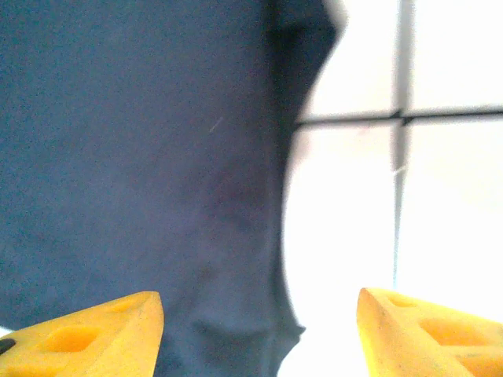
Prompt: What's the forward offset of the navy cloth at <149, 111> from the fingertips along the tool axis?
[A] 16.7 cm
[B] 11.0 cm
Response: [B]

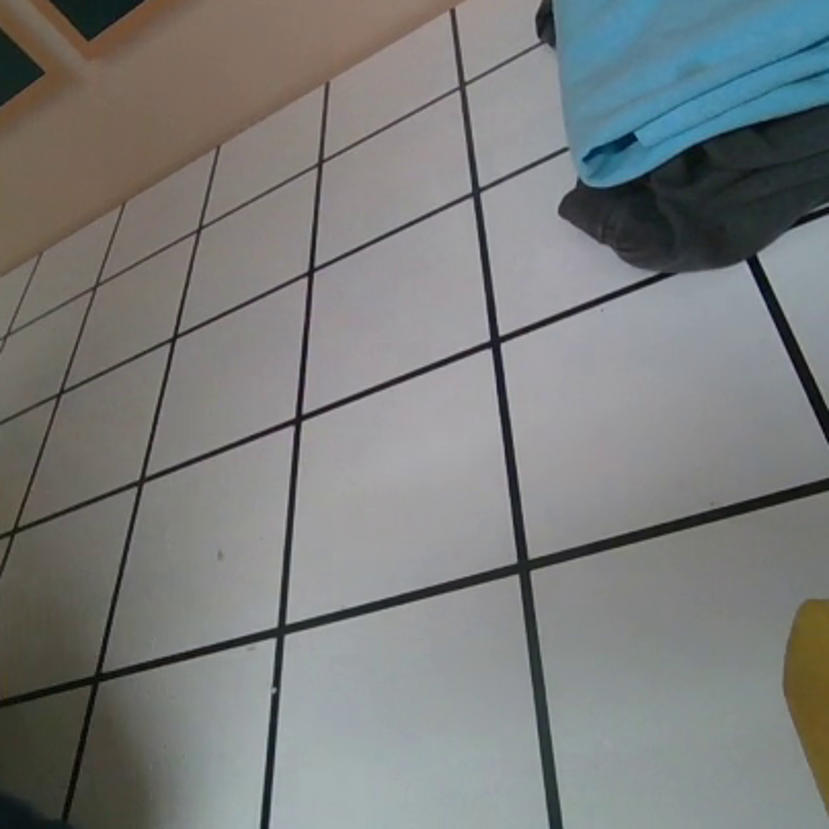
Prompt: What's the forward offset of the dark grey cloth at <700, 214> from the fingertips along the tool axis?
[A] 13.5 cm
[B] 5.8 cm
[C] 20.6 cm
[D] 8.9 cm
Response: [C]

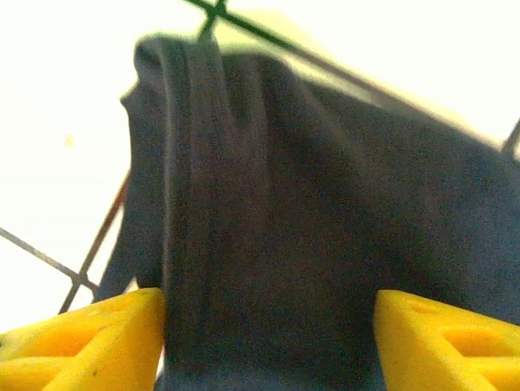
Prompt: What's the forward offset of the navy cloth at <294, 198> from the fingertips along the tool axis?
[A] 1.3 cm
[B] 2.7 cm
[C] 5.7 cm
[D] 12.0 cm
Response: [B]

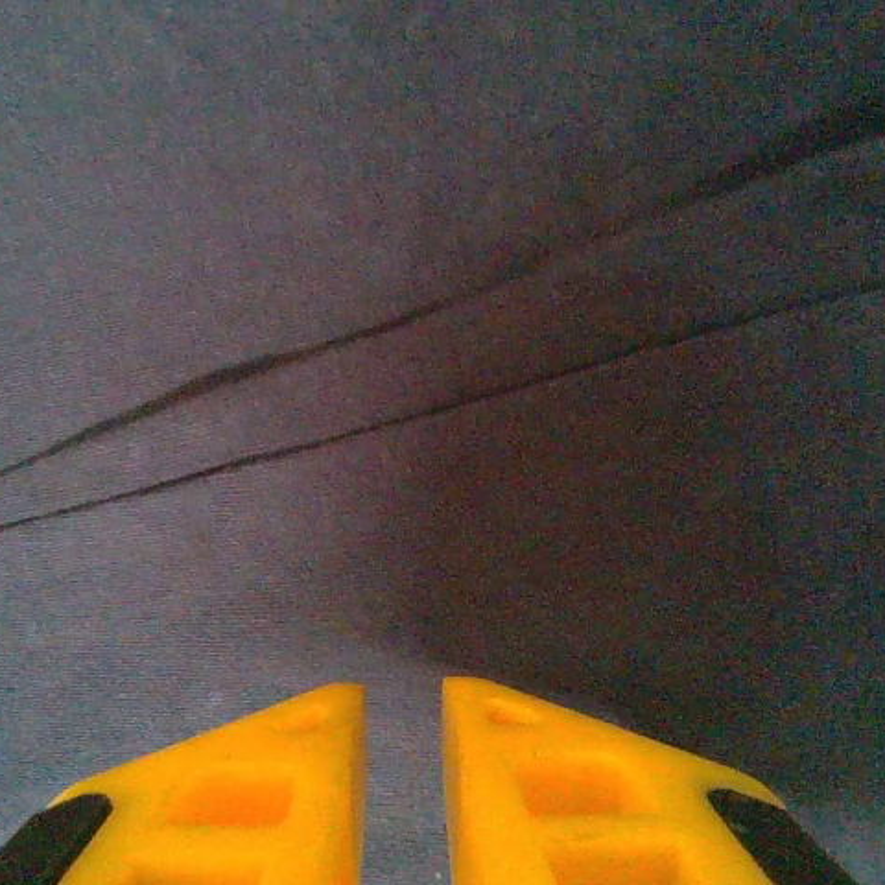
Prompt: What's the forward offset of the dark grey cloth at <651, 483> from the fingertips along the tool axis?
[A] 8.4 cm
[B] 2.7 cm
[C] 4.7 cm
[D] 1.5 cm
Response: [D]

